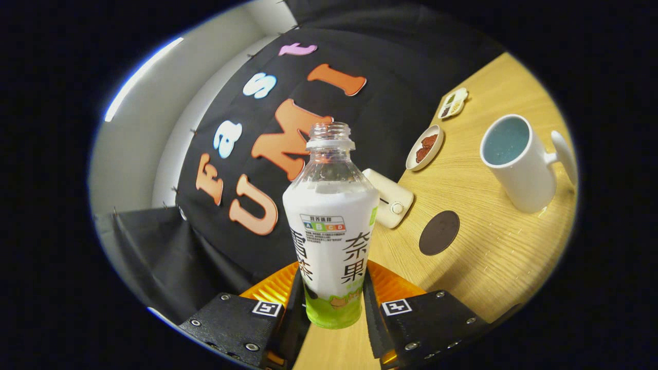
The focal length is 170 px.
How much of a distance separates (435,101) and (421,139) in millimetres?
322

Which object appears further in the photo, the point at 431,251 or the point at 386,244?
the point at 386,244

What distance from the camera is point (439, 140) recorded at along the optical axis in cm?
41.5

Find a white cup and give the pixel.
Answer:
[519, 162]

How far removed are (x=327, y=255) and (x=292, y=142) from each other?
2.259ft

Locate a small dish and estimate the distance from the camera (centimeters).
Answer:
(424, 147), 50.7 centimeters

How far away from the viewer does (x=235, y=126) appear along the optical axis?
2.450 ft

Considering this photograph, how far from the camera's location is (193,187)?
33.81 inches

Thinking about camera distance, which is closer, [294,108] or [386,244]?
[386,244]

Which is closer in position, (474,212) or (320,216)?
(320,216)

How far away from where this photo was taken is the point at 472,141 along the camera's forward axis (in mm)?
277

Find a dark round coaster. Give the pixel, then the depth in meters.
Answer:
[439, 232], 0.249 meters

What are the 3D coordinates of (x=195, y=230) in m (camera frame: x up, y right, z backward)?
(-0.315, -0.971, -0.858)

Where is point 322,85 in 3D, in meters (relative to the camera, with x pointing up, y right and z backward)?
(0.580, -0.054, -0.652)

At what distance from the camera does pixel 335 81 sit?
0.643 metres

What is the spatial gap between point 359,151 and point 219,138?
80.2 centimetres

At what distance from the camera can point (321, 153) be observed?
9.3 cm

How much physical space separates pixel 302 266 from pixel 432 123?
30.52 inches

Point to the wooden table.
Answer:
(493, 257)

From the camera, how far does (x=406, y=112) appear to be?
0.623 meters

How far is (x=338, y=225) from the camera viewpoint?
82 millimetres
